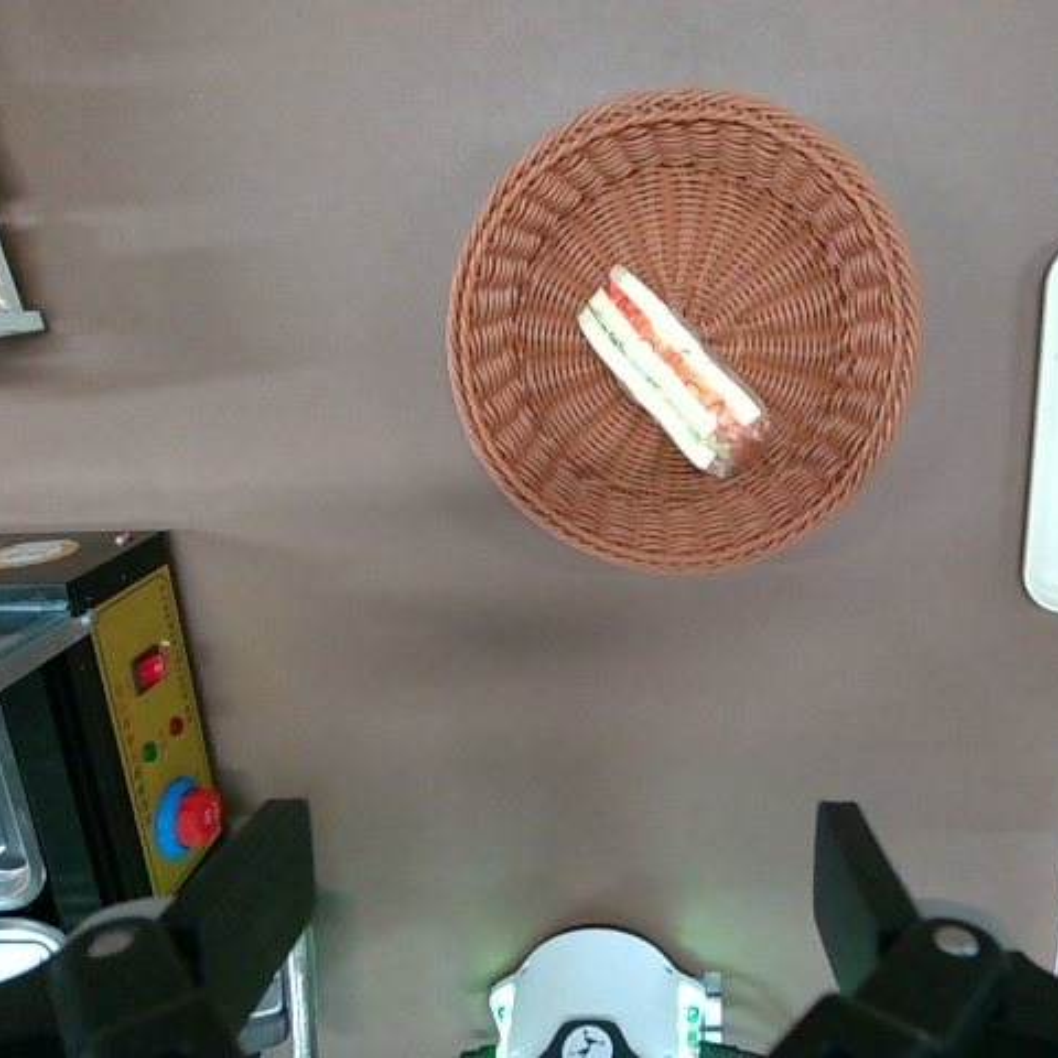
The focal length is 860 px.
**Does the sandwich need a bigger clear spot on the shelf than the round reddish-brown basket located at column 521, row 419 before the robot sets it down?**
No

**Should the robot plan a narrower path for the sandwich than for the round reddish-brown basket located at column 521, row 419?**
Yes

